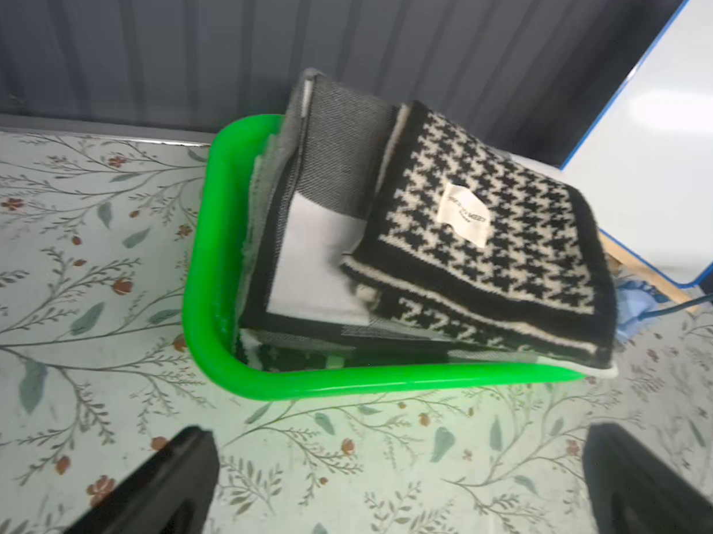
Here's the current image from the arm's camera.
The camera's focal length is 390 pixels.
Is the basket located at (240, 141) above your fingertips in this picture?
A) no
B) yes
B)
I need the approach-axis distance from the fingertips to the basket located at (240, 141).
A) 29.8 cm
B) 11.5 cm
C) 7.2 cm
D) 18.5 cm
A)
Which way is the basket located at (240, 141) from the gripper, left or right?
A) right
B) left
B)
